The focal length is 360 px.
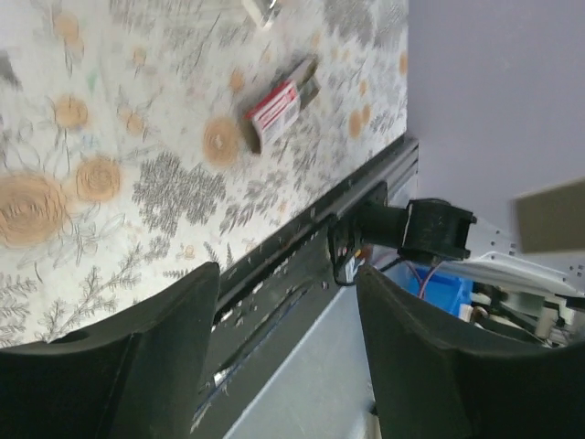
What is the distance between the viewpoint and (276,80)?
0.340 m

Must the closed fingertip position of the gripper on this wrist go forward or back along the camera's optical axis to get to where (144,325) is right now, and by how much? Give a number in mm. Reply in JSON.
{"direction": "back", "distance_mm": 66}

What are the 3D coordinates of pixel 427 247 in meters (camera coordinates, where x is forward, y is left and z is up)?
(0.453, -0.170, -0.030)

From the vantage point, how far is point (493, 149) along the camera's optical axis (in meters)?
0.690

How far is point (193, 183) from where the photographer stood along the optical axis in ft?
0.900

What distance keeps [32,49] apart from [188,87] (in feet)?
0.323

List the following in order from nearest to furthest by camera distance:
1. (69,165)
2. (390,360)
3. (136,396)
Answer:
(136,396) → (390,360) → (69,165)

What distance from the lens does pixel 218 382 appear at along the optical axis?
0.331 meters

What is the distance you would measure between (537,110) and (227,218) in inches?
24.13

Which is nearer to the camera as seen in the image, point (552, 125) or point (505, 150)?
point (552, 125)

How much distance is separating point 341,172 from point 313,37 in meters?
0.172

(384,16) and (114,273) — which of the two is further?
(384,16)

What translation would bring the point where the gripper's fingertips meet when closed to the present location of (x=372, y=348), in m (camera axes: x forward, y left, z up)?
(-0.029, -0.030, -0.024)

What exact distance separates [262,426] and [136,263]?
0.893 ft

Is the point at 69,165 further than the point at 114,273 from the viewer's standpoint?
No

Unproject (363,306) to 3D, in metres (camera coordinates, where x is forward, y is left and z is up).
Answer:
(0.136, -0.026, -0.032)

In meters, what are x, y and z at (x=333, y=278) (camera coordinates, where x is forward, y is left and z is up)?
(0.502, -0.054, -0.076)

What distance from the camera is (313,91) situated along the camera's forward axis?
38.4cm

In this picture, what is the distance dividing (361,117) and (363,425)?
0.620 metres

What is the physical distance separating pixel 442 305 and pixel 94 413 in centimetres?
81.7

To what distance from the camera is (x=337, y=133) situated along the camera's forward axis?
0.459 metres

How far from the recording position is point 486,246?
459 millimetres

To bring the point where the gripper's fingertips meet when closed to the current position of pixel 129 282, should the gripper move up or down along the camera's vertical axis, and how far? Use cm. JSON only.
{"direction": "down", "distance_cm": 2.1}

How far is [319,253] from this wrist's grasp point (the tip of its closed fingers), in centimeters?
31.5

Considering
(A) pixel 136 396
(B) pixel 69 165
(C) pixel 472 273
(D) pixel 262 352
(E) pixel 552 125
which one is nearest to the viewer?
(A) pixel 136 396

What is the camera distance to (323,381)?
1.740 feet

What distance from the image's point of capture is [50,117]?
187 mm
